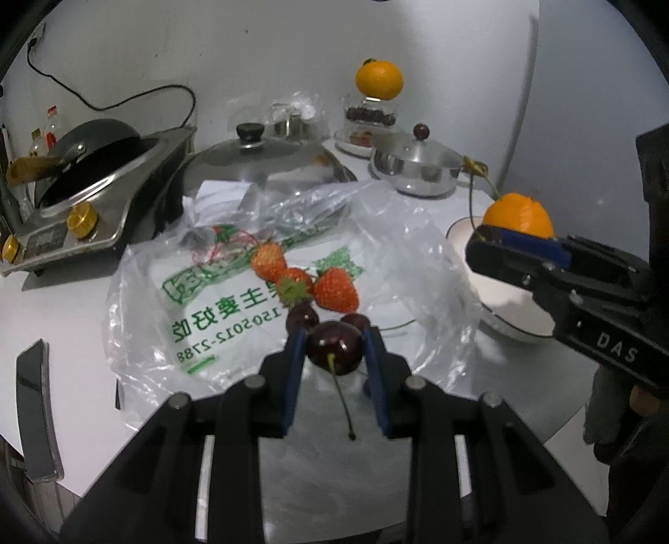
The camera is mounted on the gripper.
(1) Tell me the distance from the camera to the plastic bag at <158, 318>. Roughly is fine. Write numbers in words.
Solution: Fifteen centimetres.
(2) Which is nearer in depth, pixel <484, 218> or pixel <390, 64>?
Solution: Pixel <484, 218>.
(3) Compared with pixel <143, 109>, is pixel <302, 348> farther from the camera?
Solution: No.
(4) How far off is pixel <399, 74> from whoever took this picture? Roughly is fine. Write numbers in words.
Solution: Thirty-eight centimetres.
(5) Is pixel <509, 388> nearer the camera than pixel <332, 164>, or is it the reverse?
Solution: Pixel <509, 388>.
